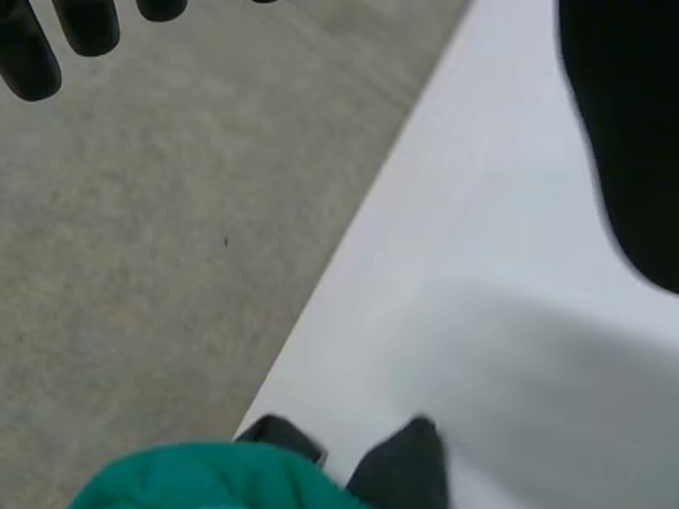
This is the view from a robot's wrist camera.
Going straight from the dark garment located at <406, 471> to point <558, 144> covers 223 mm.
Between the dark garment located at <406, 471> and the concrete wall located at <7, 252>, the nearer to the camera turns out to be the dark garment.
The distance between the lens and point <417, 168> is 561 mm.
